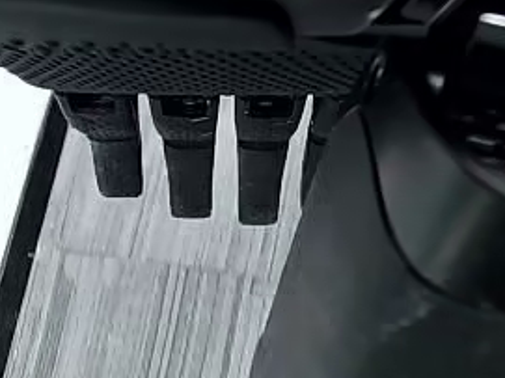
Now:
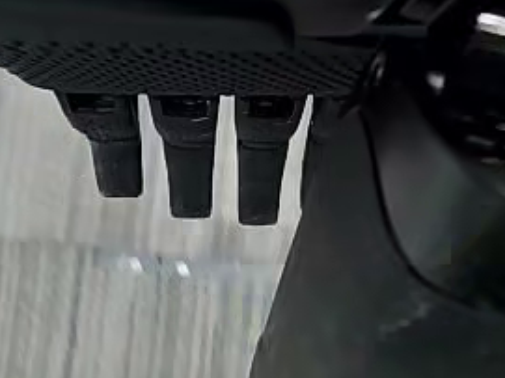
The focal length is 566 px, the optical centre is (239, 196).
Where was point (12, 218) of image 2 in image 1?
[179, 245]
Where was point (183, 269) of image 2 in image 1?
hidden
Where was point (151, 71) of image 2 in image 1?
on the gripper
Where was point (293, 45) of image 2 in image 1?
on the gripper
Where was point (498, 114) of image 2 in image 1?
on the gripper
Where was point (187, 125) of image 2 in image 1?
on the gripper
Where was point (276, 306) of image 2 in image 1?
on the gripper
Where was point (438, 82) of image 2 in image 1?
on the gripper
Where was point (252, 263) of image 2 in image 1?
hidden
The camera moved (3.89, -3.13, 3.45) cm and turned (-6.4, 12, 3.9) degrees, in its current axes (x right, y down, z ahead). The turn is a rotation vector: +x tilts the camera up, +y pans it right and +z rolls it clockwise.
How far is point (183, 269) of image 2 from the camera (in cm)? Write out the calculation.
Same point in image 1: hidden, so can't triangulate
Estimated depth ~ 59.5 cm
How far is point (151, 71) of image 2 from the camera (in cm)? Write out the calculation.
Same point in image 1: it moves with the camera, so can't triangulate
Estimated depth ~ 8.4 cm
